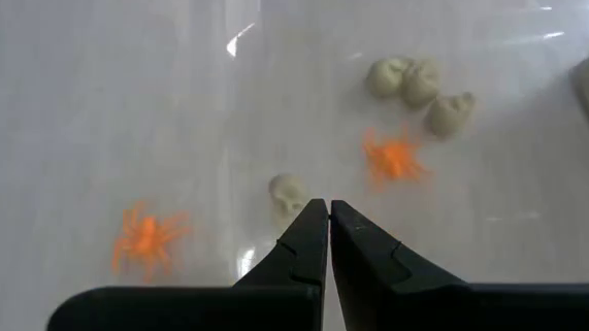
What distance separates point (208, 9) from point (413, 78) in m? Roughly 0.113 m.
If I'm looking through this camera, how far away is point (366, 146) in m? I'd estimate 0.153 m.
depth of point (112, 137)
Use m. Estimated at 0.159 m.
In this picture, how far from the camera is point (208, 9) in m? Point (208, 9) sits about 0.180 m away.
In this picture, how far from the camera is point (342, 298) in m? That's 0.089 m.
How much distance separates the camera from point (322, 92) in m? 0.163 m or so.
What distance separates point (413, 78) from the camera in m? About 0.152 m.
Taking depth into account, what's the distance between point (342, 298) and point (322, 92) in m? Somewhere around 0.102 m.
